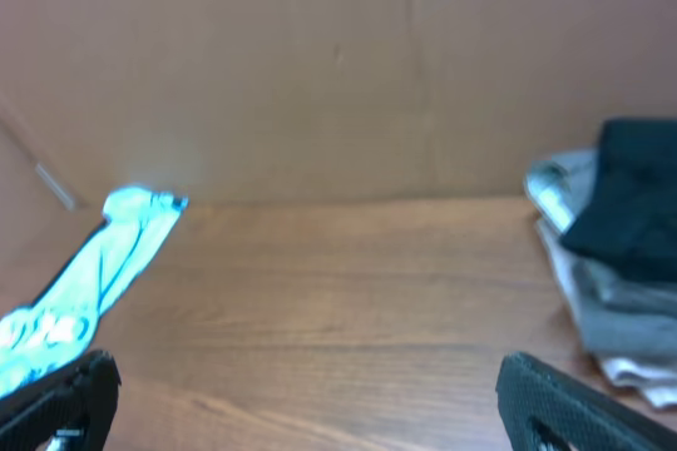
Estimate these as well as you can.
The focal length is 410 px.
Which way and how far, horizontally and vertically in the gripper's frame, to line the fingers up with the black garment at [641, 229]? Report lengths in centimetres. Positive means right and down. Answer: [28.1, 7.5]
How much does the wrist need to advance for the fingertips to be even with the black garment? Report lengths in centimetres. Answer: 23.9
